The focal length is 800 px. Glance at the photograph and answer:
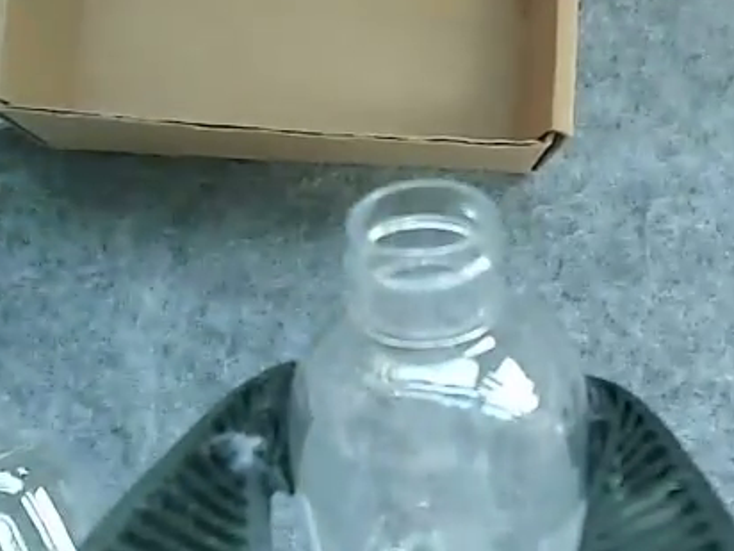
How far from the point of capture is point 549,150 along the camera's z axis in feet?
0.717

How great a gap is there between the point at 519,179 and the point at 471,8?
0.057 meters

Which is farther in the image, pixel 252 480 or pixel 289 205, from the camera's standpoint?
pixel 289 205

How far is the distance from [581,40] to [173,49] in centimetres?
12.8

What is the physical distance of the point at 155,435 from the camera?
0.791 feet

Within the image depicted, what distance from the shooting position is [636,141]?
24.5cm

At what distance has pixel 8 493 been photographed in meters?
0.241

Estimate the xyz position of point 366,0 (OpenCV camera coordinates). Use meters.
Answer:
(0.000, -0.087, 0.253)

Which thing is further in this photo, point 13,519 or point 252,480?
point 13,519

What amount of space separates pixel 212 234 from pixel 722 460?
6.57 inches

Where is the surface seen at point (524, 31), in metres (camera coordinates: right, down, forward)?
(0.049, -0.077, 0.247)

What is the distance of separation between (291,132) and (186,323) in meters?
0.070

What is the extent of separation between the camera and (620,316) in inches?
9.42

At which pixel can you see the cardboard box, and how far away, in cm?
(284, 138), 21.7 cm

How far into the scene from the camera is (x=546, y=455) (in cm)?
10.5

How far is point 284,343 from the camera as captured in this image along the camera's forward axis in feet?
0.796

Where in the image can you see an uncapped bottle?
(433, 334)

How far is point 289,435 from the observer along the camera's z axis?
0.112 metres

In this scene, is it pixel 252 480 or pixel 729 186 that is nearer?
pixel 252 480
